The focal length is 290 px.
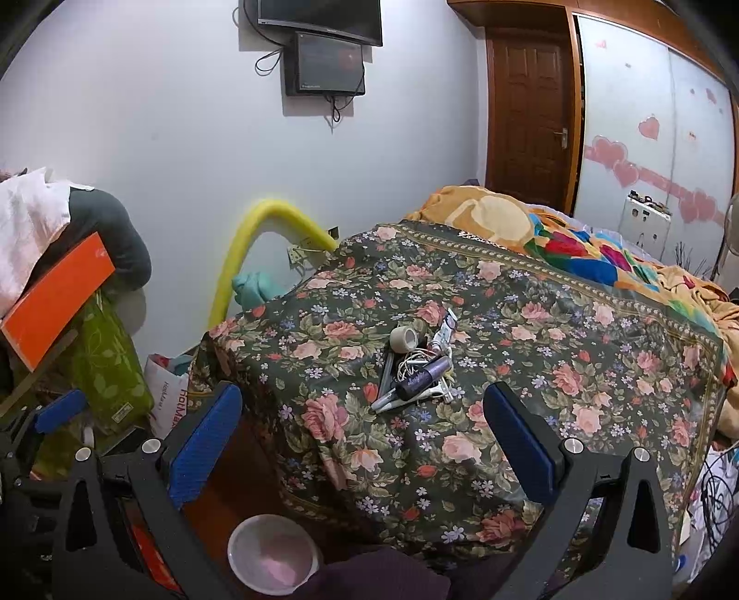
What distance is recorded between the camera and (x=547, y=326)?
447 millimetres

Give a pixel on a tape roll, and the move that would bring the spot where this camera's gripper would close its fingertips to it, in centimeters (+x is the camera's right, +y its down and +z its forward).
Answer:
(403, 339), offset (5.6, 0.9, 25.0)

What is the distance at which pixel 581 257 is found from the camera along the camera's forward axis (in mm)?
556

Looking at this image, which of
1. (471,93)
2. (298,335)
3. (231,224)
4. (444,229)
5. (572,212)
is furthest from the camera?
(471,93)

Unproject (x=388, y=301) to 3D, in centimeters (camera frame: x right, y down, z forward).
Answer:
(5.2, -0.7, 53.1)

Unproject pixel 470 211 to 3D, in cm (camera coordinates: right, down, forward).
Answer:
(30.3, -25.9, 71.3)

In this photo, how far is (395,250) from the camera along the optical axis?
659 mm

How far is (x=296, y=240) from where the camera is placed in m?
1.235

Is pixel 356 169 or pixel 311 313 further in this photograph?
pixel 356 169

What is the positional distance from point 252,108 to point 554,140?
2501mm

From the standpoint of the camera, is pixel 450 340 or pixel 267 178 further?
pixel 267 178

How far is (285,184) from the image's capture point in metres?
1.086

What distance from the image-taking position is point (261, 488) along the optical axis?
2.131ft

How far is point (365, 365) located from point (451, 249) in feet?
1.296

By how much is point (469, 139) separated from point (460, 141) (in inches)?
8.23

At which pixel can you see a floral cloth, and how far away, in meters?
(485, 369), 0.388 meters

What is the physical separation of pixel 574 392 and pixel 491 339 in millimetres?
171

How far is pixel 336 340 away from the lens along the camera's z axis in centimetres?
42.7

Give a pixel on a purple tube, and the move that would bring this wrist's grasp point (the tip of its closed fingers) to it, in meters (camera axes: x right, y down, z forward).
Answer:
(423, 376), offset (0.077, 0.053, 0.213)

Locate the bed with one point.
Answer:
(578, 240)

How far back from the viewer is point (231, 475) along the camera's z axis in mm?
672

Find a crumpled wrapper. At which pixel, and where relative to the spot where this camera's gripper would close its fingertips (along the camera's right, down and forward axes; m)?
(446, 328), offset (0.141, 0.002, 0.329)
